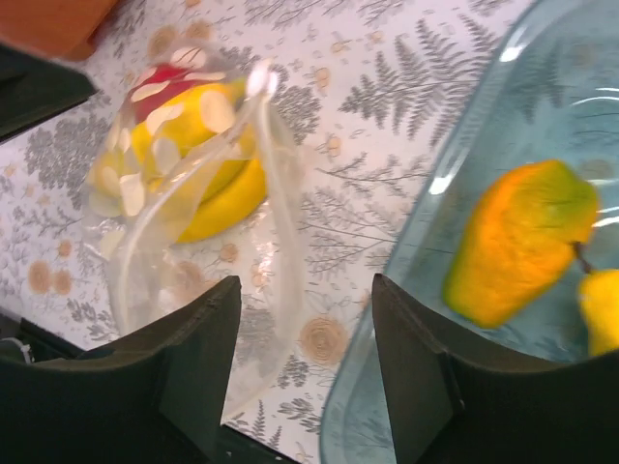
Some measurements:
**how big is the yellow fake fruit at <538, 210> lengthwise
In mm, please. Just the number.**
102

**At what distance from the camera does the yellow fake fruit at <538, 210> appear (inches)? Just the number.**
8.0

